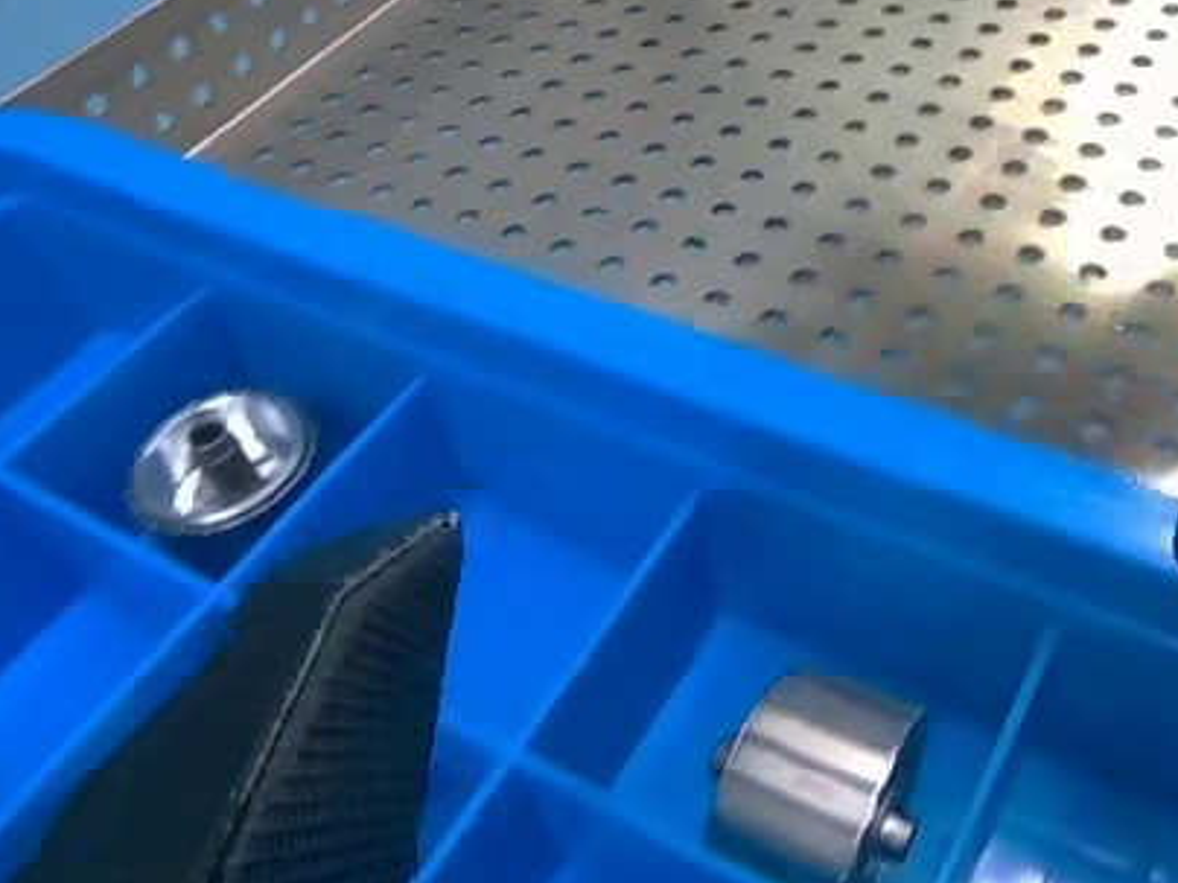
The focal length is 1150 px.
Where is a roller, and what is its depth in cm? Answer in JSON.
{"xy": [812, 776], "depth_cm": 14.8}
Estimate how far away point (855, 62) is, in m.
0.335
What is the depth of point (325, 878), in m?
0.071
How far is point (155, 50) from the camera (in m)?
0.317
